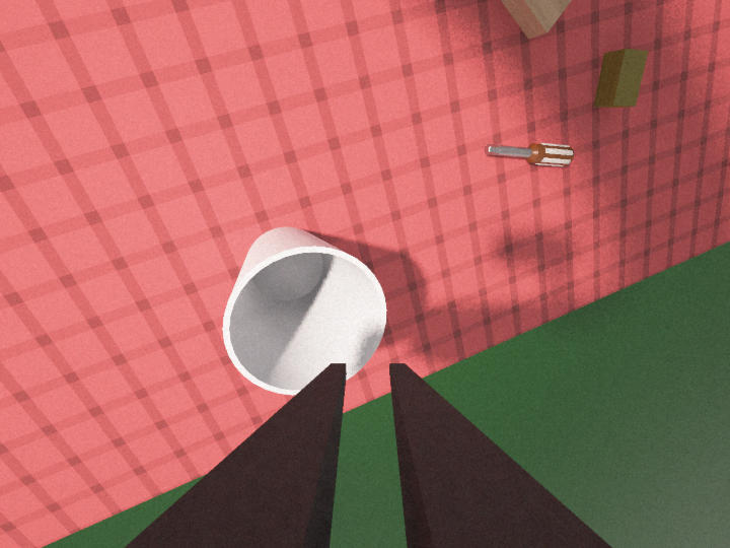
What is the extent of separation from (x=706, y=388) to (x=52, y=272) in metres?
2.795

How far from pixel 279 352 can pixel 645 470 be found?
2.727 m

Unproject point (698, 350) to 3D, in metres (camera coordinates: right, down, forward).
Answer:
(1.668, 0.383, 1.924)

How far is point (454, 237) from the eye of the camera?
1.085 ft

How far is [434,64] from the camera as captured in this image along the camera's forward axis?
0.910 ft

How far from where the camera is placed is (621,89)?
1.015ft

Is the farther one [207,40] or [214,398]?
[214,398]

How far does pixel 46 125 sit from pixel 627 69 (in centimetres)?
40.8

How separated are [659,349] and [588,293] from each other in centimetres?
186.9

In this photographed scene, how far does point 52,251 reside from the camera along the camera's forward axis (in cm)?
24.4

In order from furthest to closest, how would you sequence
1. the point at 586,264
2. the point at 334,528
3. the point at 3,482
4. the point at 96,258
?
1. the point at 334,528
2. the point at 586,264
3. the point at 3,482
4. the point at 96,258

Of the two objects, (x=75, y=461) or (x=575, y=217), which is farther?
(x=575, y=217)

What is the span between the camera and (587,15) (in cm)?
30.0

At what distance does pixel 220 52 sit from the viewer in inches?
9.30

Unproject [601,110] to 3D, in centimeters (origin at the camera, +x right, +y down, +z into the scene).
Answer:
(20.5, -14.2, 33.3)

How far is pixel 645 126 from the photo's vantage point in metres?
0.353

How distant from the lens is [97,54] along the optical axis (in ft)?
0.719
